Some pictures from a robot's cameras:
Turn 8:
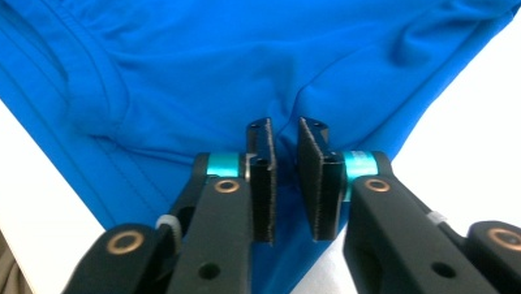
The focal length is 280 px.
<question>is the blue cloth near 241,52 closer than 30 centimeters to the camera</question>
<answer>Yep</answer>
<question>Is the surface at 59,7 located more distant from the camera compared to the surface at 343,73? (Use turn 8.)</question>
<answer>Yep</answer>
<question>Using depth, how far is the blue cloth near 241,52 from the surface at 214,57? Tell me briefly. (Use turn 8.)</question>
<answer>Close to 1.4 centimeters.</answer>
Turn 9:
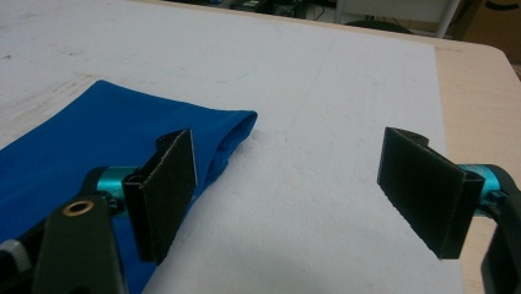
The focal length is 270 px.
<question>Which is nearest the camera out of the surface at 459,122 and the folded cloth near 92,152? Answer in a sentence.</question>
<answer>It looks like the folded cloth near 92,152 is nearer.</answer>
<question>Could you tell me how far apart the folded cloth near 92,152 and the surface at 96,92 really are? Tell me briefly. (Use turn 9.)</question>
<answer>8.6 centimeters</answer>
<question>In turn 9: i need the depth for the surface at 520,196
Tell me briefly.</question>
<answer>Roughly 6.7 centimeters.</answer>
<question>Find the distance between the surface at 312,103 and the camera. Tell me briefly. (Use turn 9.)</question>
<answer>About 25.5 centimeters from the camera.</answer>
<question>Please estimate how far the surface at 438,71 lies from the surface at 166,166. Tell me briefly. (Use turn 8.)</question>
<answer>Roughly 14.2 centimeters.</answer>
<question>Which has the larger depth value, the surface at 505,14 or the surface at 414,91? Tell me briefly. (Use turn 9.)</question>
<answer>Probably the surface at 505,14.</answer>
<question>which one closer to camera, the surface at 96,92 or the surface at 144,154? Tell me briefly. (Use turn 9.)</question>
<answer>The surface at 144,154.</answer>
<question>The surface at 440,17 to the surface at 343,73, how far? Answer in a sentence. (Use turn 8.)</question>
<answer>They're about 6.2 centimeters apart.</answer>
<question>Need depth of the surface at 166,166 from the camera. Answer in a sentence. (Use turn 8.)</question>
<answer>The depth is 13.2 centimeters.</answer>
